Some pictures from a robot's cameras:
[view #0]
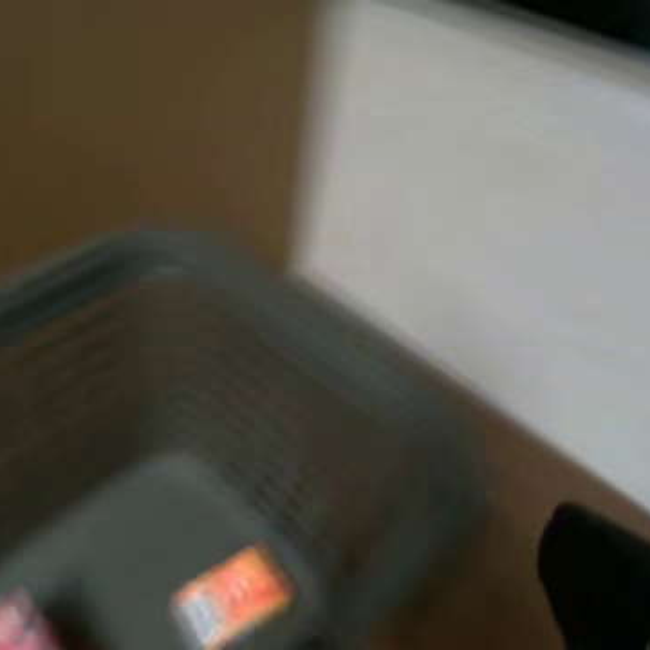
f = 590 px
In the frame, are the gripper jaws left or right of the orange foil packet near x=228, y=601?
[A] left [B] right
B
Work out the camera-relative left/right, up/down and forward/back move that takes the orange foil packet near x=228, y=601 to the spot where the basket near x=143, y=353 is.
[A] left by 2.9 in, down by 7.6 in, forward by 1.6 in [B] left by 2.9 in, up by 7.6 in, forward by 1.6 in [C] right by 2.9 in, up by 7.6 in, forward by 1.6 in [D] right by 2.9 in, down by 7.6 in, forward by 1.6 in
B
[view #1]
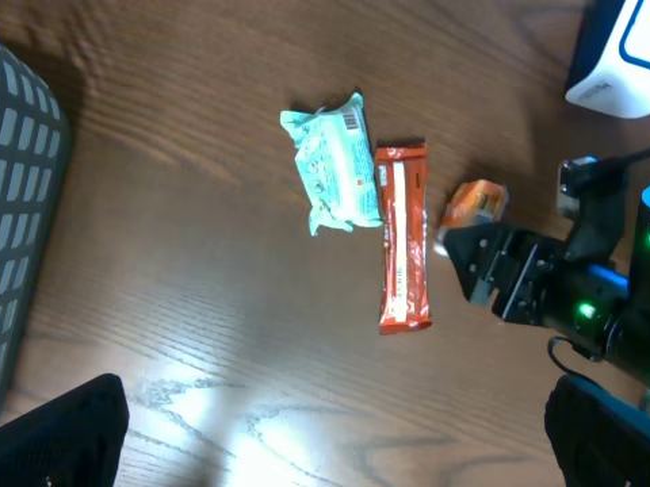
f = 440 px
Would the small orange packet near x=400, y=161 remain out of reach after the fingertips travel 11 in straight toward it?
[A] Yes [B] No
A
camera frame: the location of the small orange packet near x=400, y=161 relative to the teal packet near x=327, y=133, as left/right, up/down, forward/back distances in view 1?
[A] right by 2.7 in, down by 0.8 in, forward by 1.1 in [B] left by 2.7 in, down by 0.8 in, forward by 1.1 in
A
